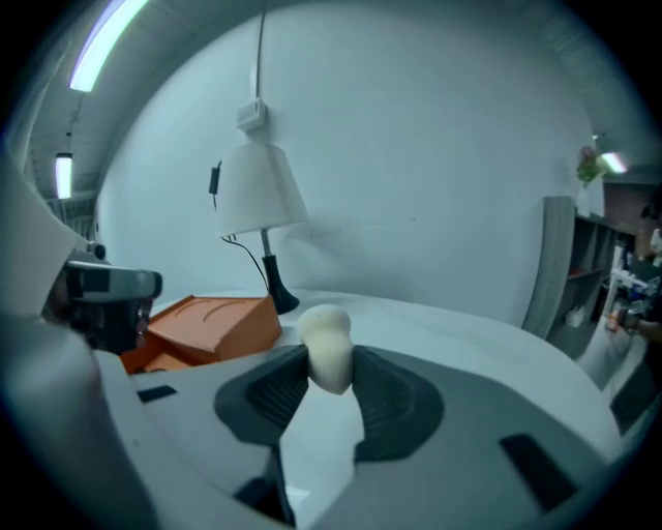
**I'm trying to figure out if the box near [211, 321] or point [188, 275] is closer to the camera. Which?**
The box near [211, 321].

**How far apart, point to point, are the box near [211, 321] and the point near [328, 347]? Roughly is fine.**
Approximately 23 centimetres.

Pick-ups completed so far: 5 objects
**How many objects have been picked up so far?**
5 objects

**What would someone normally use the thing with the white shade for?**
Lighting a room or table

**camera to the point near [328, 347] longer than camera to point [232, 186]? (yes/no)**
No.

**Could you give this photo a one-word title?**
Grasp

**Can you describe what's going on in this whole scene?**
A gripper with two dark, ridged fingers holds a pale, rounded object above a white table. An orange box and a lamp with a white shade stand near a plain wall. Grey shelving with a plant on top is off to the right, and strip lights hang from the ceiling on the left.

